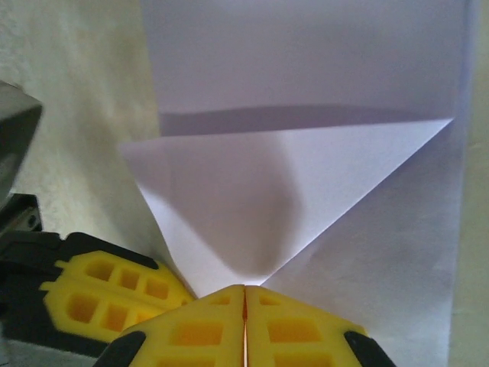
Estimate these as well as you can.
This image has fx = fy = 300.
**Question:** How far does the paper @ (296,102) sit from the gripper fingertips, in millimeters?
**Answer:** 60 mm

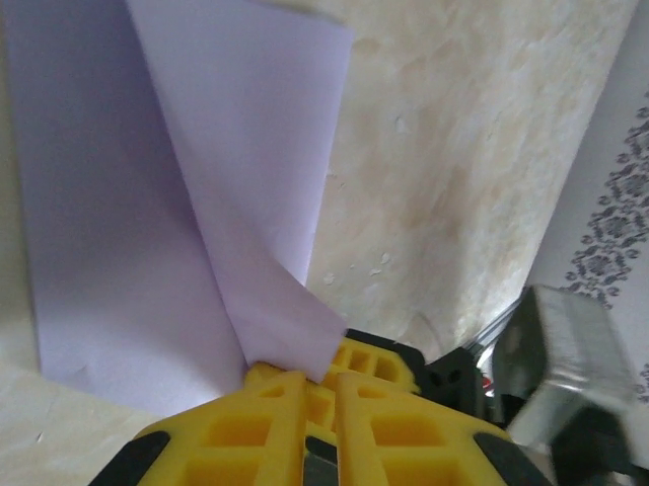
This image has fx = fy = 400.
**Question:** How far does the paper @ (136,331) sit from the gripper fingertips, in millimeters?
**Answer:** 62 mm

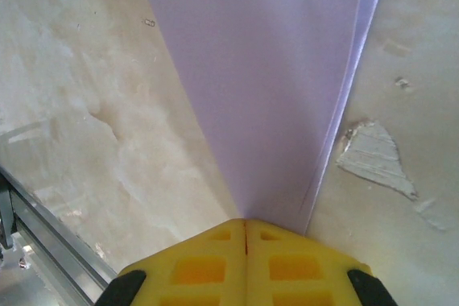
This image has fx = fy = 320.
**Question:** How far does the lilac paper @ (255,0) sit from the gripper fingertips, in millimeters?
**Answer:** 66 mm

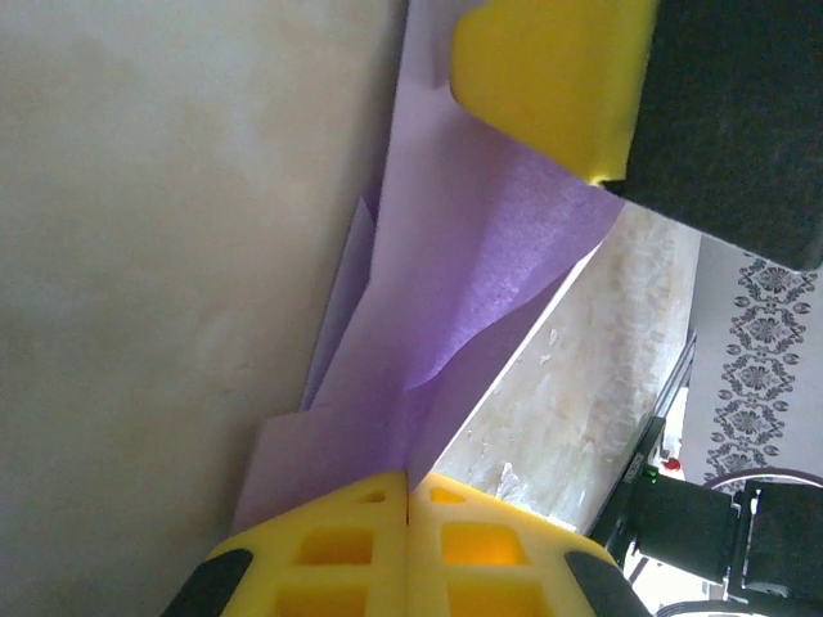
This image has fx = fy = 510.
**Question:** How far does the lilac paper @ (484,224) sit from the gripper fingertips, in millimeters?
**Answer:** 58 mm

